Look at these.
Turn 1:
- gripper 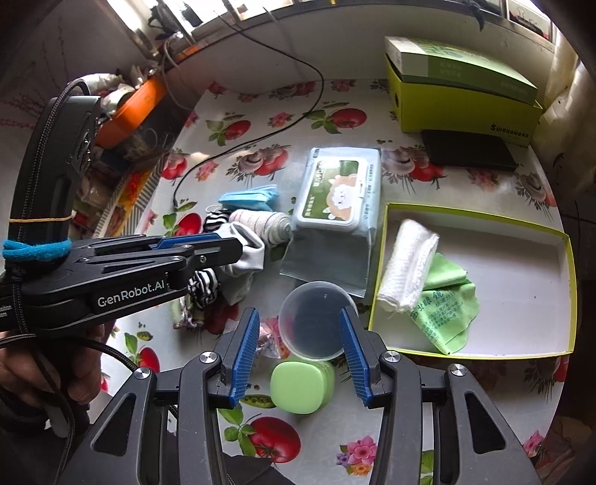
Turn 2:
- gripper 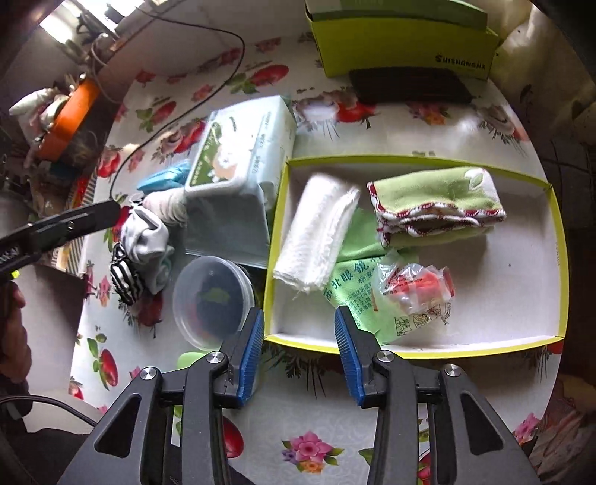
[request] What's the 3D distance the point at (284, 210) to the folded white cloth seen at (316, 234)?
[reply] It's about 1.5 inches.
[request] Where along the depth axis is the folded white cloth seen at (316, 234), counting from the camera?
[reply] Roughly 6.7 inches.
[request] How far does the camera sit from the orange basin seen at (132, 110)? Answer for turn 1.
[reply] It's 14.7 inches away.
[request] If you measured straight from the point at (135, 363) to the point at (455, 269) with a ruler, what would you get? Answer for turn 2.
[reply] Roughly 15.6 inches in a straight line.
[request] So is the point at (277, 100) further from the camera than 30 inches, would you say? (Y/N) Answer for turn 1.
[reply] N.
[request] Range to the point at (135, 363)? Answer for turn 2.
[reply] Estimated at 9.4 inches.
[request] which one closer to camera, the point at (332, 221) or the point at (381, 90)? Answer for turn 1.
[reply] The point at (332, 221), I think.
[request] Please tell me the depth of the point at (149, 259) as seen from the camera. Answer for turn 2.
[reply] It's roughly 7.6 inches from the lens.
